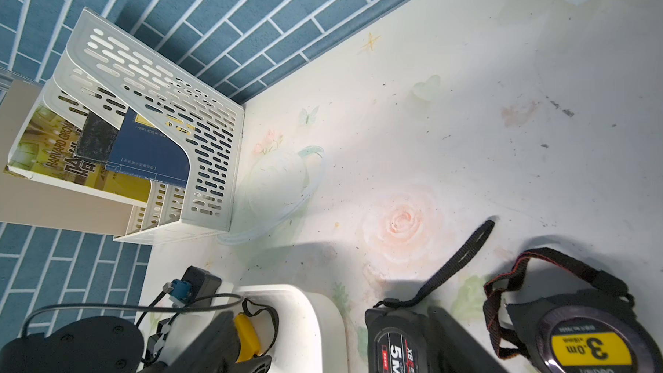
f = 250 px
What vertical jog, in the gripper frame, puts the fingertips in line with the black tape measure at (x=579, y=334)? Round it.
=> 6 cm down
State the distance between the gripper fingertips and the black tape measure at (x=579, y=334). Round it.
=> about 18 cm
